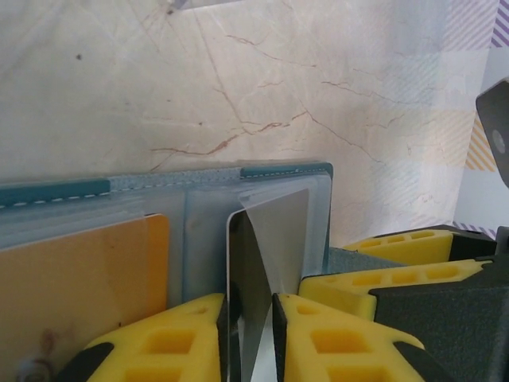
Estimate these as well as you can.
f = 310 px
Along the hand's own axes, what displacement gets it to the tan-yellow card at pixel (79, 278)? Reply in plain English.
Getting the fingertips onto the tan-yellow card at pixel (79, 278) requires moving 4 cm left, 3 cm up and 2 cm back.
